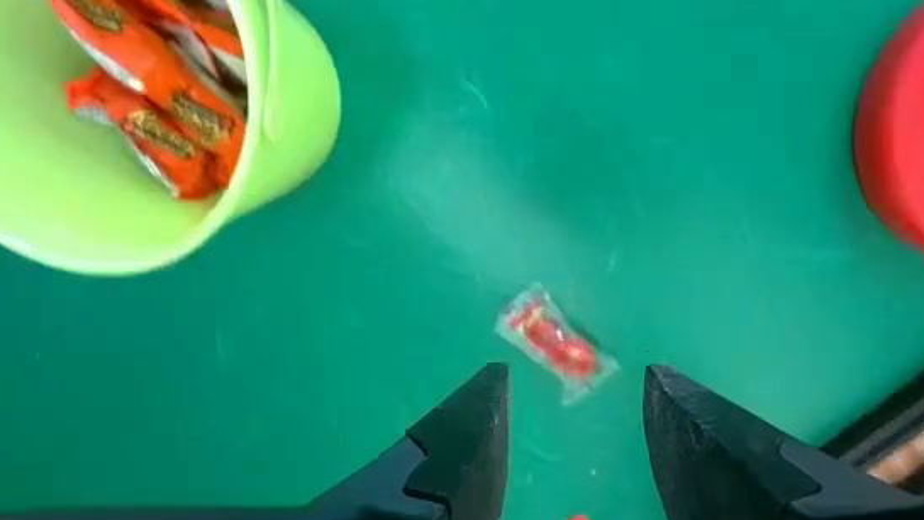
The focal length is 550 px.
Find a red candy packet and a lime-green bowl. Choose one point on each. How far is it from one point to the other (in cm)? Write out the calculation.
Red candy packet: pixel (531, 324), depth: about 32.8 cm
Lime-green bowl: pixel (94, 221), depth: about 24.1 cm
Offset in the image plane: about 19.9 cm
Depth offset = 32.8 - 24.1 = 8.7 cm
Total distance = sqrt(offset in the image plane^2 + depth offset^2) = sqrt(19.9^2 + 8.7^2) = 21.7 cm
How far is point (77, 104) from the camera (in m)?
0.26
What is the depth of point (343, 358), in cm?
34.7
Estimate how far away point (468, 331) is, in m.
0.34
